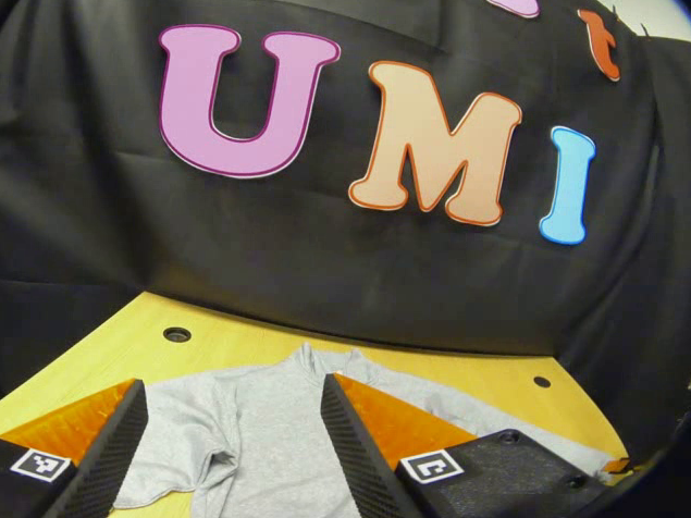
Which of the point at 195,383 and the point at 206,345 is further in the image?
the point at 206,345

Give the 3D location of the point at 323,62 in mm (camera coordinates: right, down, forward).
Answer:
(-13, -369, 501)

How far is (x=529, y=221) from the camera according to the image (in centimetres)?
66.5

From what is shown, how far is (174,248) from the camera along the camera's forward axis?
58.9 cm

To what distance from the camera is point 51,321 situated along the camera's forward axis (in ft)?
1.743

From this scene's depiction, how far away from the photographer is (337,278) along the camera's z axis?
64.1cm

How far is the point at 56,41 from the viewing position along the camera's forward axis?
0.361m

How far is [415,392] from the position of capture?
0.578 m

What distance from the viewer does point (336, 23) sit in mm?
480

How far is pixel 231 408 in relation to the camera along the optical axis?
1.405ft

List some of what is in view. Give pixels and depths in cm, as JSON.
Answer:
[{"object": "light grey long-sleeved cotton garment", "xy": [261, 453], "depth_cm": 36.4}]

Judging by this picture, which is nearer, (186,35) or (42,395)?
(42,395)

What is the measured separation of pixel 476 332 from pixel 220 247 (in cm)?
57.1

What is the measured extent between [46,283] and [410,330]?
75.5cm

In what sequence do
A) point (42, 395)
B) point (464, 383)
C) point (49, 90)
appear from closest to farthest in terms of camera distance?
point (42, 395) → point (49, 90) → point (464, 383)

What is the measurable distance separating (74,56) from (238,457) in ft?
2.659

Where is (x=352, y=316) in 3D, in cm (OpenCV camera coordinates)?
(1.6, 12.5, 66.9)

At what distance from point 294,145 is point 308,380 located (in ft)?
1.457
